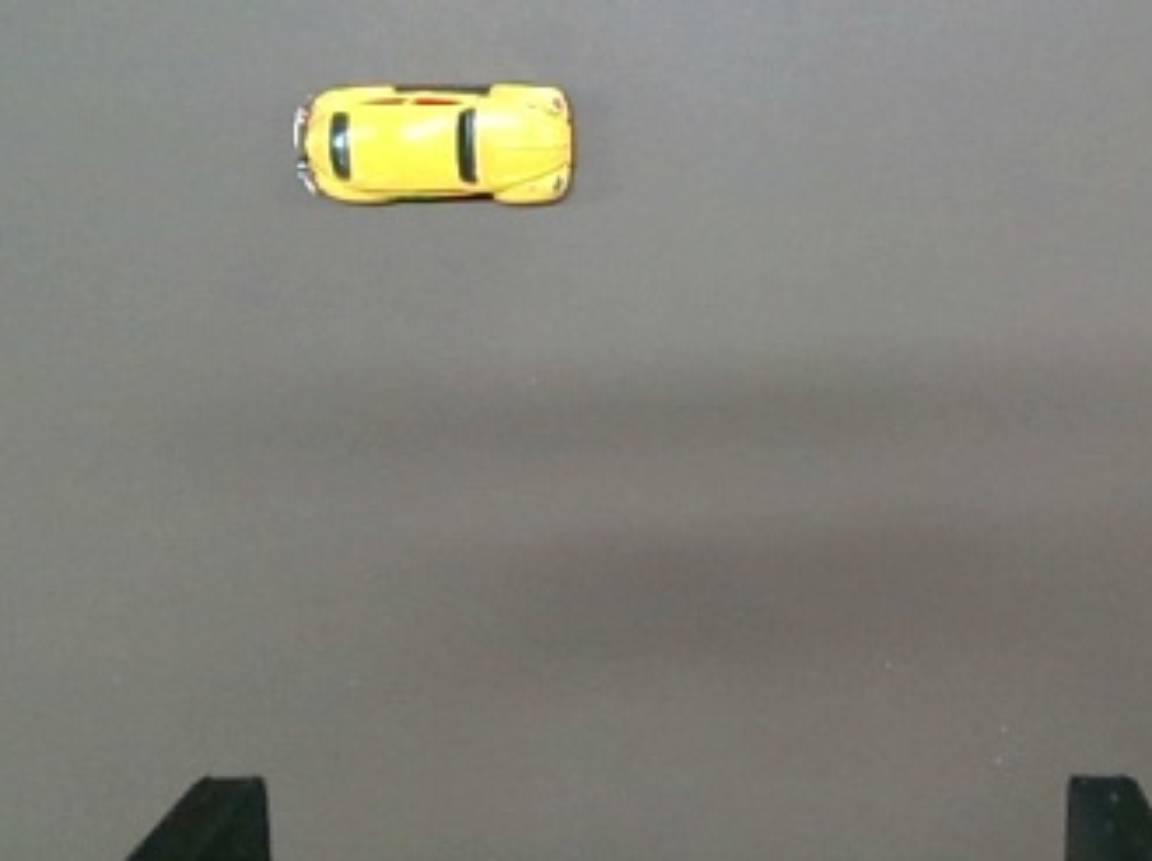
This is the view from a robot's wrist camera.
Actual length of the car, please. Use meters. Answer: 0.109 meters.
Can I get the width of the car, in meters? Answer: 0.043 meters.
